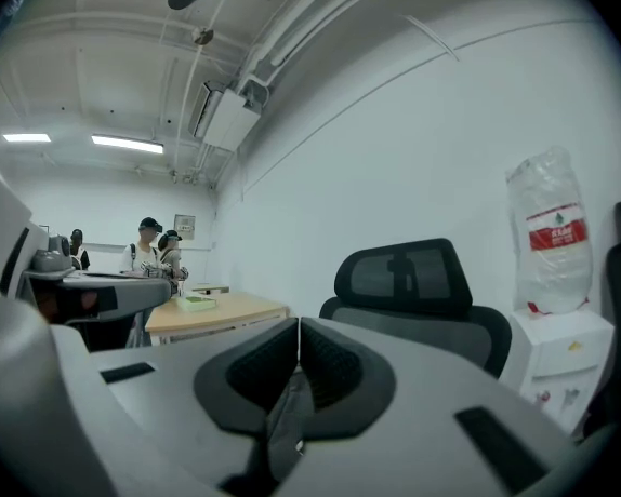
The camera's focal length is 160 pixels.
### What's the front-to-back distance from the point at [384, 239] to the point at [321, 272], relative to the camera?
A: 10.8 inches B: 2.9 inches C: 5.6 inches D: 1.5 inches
A

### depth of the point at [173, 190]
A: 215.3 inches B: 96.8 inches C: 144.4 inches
B

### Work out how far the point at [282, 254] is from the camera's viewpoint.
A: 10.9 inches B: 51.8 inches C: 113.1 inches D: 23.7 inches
B

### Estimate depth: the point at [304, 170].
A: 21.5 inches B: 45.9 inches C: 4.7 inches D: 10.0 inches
B

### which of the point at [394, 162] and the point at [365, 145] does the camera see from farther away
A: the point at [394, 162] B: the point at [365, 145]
B

